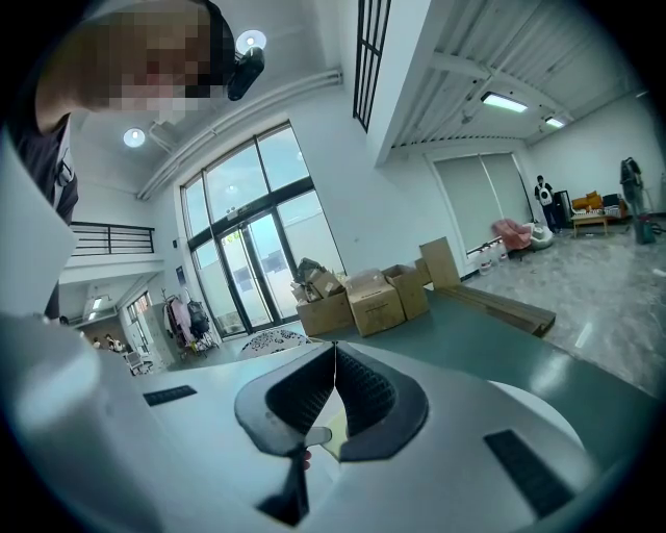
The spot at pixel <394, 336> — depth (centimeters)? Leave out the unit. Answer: 151.0
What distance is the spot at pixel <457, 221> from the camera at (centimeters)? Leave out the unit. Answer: 254.6
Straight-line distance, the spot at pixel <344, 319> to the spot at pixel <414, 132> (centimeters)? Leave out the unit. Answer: 328.1
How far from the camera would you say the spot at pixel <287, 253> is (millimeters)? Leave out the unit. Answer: 3024
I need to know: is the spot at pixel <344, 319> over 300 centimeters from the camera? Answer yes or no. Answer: no
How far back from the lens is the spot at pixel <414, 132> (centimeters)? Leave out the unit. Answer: 204.0
